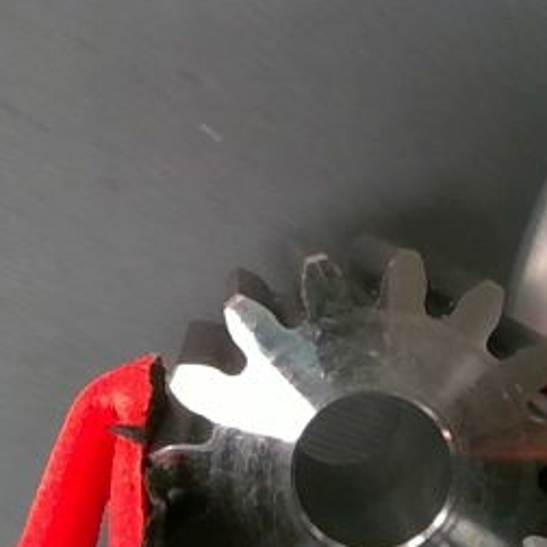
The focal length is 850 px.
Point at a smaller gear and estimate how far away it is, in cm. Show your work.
Location: (372, 469)
Opposite edges: (161, 435), (546, 490)
Size in pixels = √((546 − 161)² + (490 − 435)²) = 389 px
True size ≈ 3.7 cm
Distance from the camera = focal length × true size / size in pixels = 850 × 3.7 / 389 = 8.1 cm
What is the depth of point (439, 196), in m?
0.120
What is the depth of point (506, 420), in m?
0.078
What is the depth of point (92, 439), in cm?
8.1
